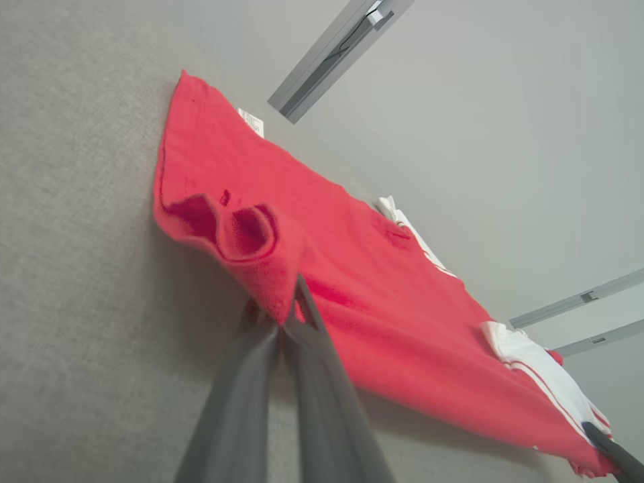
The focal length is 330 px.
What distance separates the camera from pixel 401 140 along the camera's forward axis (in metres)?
0.68

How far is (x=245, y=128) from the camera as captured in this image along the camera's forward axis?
0.23 metres

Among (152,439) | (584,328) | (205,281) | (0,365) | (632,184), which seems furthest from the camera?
(584,328)

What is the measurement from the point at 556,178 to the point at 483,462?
27.00 inches

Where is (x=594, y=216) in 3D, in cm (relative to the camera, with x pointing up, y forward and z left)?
(5.9, 82.1, -62.7)

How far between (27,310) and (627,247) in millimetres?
1174

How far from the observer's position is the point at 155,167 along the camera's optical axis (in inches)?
6.36

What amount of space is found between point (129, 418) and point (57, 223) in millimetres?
75

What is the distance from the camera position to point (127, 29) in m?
0.21

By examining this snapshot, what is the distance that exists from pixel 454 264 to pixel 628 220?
0.40 metres

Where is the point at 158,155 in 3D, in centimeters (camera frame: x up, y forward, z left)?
(4.6, 16.7, 8.7)

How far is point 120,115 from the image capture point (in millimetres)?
163

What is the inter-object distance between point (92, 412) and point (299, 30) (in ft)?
1.92

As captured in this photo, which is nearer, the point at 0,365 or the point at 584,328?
the point at 0,365

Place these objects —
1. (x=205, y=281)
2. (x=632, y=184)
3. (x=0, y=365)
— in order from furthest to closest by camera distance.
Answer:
(x=632, y=184)
(x=205, y=281)
(x=0, y=365)

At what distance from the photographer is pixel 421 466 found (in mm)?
201

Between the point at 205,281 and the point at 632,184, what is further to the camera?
the point at 632,184

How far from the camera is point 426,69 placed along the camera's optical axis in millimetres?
583

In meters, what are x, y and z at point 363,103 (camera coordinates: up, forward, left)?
(0.257, 0.623, -0.075)

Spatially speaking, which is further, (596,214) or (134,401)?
(596,214)

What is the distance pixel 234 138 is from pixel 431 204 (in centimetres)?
65.3

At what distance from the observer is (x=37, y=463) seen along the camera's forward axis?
8.1cm

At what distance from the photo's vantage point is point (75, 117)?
0.14m
